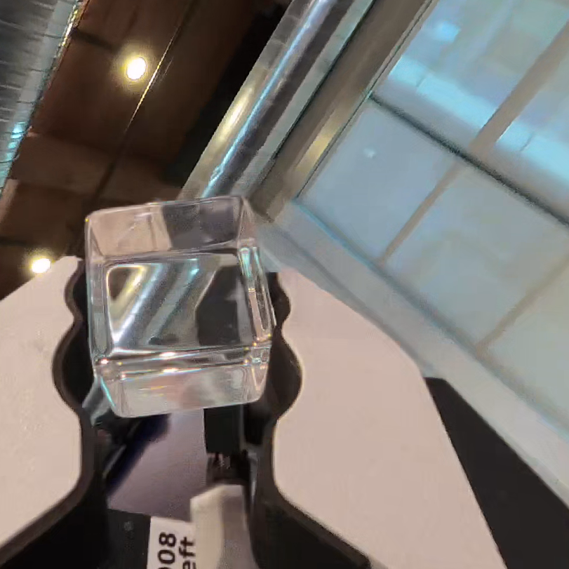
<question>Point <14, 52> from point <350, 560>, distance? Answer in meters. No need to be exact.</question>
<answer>2.01</answer>
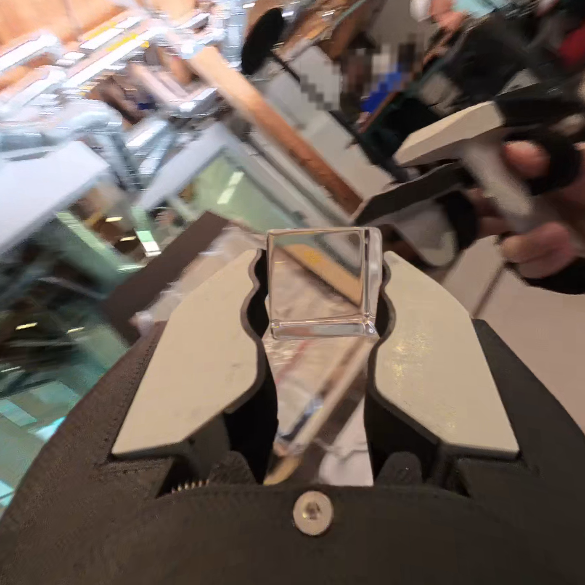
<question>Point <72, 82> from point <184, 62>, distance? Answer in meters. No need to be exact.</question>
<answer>1.25</answer>
